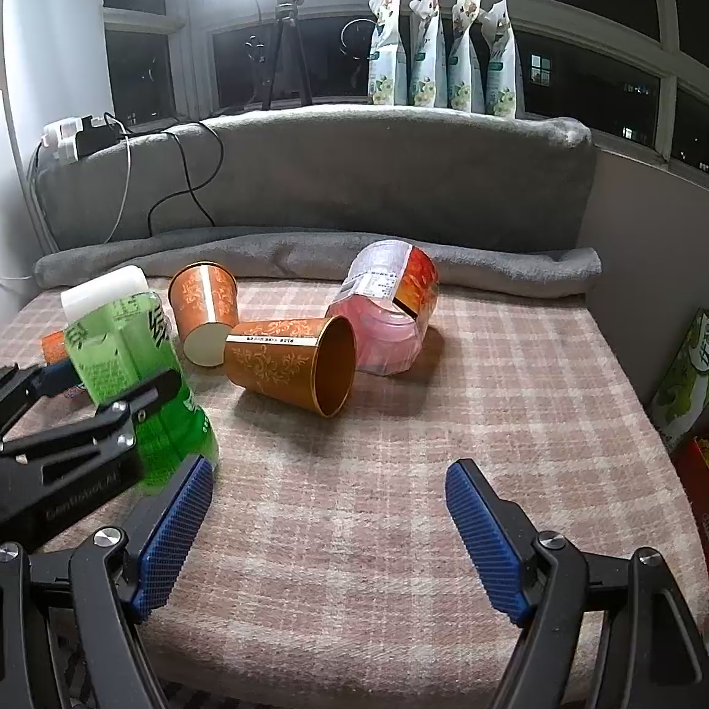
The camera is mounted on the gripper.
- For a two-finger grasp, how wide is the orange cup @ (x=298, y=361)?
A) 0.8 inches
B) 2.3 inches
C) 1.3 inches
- B
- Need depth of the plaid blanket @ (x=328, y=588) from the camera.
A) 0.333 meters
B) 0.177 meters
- B
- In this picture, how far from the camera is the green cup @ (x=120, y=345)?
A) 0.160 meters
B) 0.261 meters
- A
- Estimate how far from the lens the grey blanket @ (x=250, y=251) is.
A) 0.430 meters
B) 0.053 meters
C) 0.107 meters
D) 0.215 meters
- A
